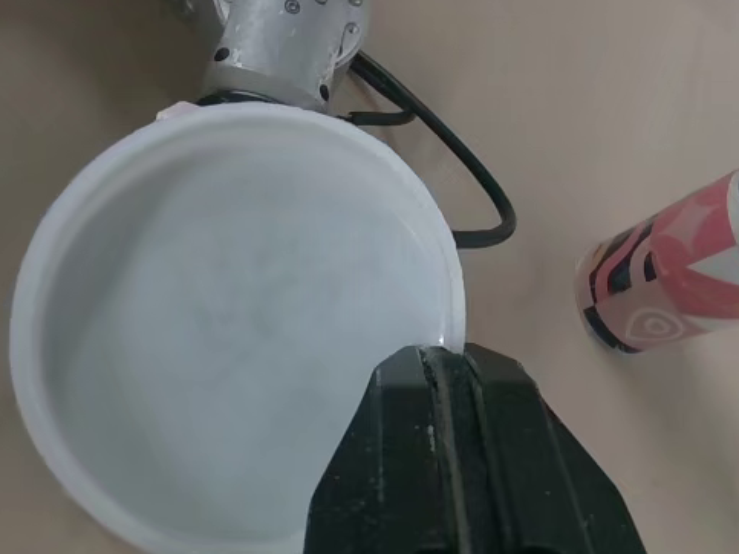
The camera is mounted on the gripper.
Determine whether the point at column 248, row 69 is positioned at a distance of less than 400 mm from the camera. Yes.
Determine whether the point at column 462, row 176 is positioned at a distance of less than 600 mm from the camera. Yes.
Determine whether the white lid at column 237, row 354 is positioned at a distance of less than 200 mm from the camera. Yes.
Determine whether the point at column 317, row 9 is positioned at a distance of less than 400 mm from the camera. Yes.
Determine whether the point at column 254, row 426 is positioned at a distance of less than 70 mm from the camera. No.
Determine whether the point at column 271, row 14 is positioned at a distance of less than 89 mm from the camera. No.
